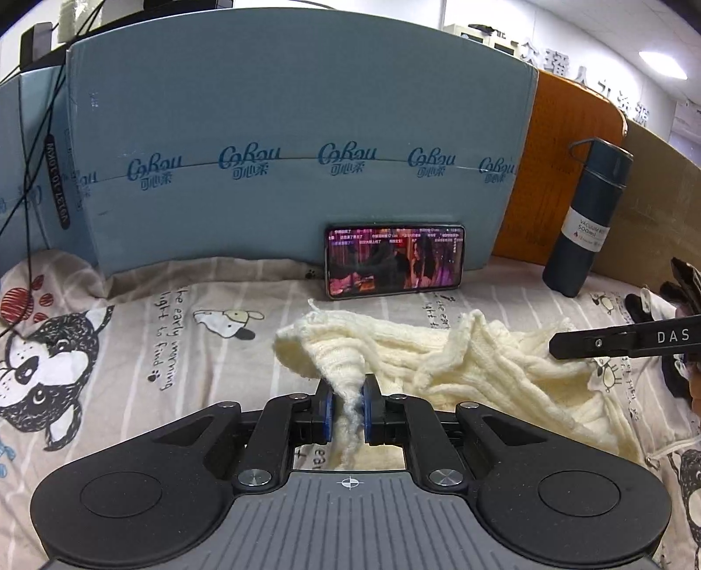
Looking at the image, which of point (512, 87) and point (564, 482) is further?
point (512, 87)

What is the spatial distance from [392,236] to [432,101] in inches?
5.61

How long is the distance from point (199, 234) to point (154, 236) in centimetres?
4.6

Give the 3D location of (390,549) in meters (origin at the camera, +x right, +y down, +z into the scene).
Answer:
(0.006, 0.039, 0.041)

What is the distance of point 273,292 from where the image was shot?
30.9 cm

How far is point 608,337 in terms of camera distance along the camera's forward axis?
0.15 meters

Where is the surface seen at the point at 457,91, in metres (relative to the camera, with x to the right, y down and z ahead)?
(0.101, -0.201, 0.254)

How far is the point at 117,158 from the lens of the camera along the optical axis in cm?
20.8

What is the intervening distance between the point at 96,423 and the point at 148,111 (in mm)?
247

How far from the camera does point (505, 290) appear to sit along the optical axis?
0.37m

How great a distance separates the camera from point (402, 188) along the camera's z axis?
306 millimetres

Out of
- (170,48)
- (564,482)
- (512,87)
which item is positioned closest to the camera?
(564,482)

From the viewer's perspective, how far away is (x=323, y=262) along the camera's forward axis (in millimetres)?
334

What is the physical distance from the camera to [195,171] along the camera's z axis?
241mm

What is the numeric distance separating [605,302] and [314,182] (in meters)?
0.42

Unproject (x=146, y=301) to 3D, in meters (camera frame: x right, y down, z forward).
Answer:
(-0.193, -0.001, 0.266)

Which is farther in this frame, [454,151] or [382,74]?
[454,151]

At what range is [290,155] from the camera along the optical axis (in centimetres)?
25.8

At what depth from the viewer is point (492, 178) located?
324 mm

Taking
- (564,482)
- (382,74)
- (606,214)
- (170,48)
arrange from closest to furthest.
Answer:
(564,482) < (170,48) < (382,74) < (606,214)

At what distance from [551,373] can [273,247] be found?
0.26m

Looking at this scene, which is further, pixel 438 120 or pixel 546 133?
pixel 546 133

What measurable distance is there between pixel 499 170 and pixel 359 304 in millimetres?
218
